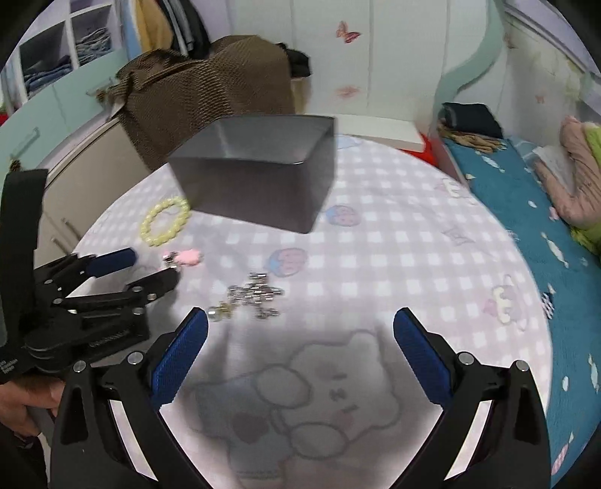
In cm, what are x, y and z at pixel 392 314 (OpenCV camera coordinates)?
(6.2, 4.7, 14.4)

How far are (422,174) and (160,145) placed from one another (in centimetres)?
84.0

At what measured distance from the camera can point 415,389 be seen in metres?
0.11

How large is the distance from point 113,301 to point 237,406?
0.318 feet

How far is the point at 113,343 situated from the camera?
3.37 inches

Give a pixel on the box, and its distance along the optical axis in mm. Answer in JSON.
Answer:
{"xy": [259, 177], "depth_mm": 162}

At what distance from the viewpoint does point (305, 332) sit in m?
0.14

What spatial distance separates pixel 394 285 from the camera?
157 millimetres

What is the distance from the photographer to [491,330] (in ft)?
0.40

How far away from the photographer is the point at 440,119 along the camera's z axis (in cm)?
90.2

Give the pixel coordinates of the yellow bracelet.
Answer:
[165,222]

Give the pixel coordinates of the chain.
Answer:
[255, 295]

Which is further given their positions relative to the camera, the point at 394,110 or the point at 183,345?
the point at 394,110

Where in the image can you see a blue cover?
[526,211]

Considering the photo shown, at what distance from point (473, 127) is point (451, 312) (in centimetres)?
109.7

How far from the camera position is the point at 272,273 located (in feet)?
0.57

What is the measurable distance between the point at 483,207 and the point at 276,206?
0.736 feet

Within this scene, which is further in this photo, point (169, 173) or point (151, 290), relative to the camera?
point (169, 173)

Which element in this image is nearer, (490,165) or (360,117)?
(490,165)

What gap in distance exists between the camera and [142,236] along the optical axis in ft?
0.69

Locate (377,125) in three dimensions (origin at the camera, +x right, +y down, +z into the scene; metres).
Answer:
(0.399, -0.617, 1.034)
